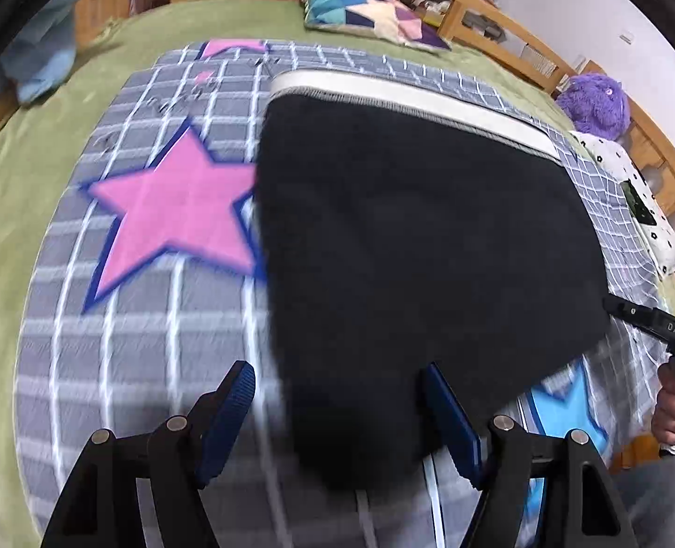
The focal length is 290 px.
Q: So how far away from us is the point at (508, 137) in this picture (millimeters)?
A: 225 mm
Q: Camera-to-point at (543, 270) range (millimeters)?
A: 174 mm
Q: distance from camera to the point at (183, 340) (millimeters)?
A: 133 mm
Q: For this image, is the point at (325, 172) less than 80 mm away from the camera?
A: no
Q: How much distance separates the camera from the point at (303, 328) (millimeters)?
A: 134 mm
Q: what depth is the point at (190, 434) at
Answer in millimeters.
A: 65 mm
